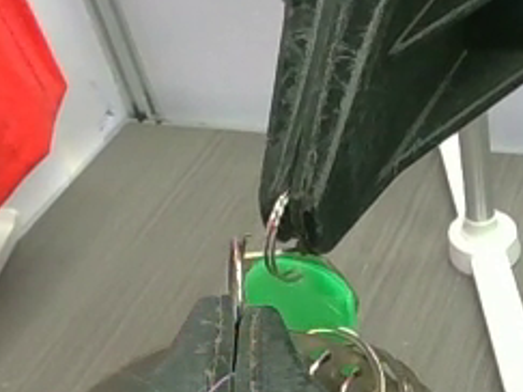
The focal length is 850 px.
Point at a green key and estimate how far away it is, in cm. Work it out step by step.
Location: (311, 296)
Edges: (244, 292), (354, 292)
Span in pixels = 354 − 244 = 110 px
Real span ≈ 2.0 cm
Distance = focal length × real span / span in pixels = 850 × 2.0 / 110 = 15.5 cm
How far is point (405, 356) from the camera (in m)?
0.662
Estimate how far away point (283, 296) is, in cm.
15.6
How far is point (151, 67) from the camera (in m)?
1.051
